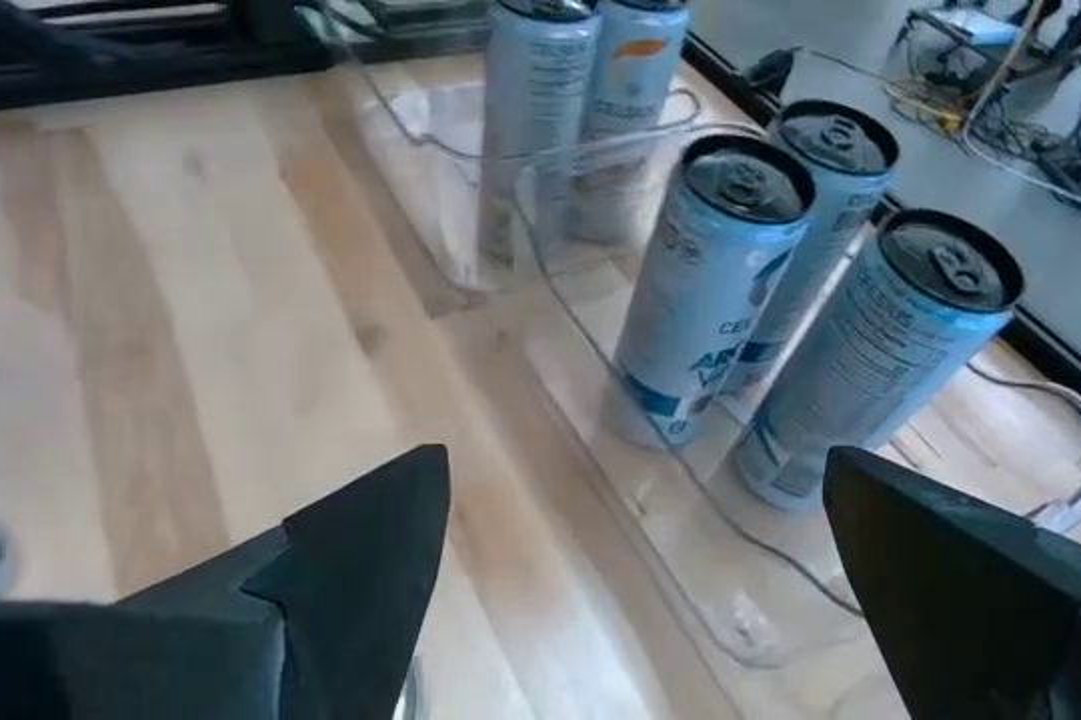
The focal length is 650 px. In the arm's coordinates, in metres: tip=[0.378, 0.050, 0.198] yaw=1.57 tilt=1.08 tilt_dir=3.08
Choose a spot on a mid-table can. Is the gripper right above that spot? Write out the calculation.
Mid-table can: pixel (541, 43)
Going straight down, the gripper lands: below the picture
Gap right in the picture: about -0.023 m
Gap up in the picture: about 0.260 m
Picture right, in the arm's axes = (cos(yaw), sin(yaw)) = (cos(1.57), sin(1.57)) = (0.001, 1.000)
Picture up, in the arm's axes = (-sin(yaw), cos(yaw)) = (-1.000, 0.001)
Move = gap right * picture right + gap up * picture up = -0.023 * (0.001, 1.000) + 0.260 * (-1.000, 0.001) = (-0.260, -0.023) m
New position = tip + move = (0.378, 0.050) + (-0.260, -0.023) = (0.118, 0.027) m
Distance to move = sqrt((-0.260)^2 + (-0.023)^2) = 0.261 m
Lined up (within 0.02 m)? 0.261 >= 0.02, so no
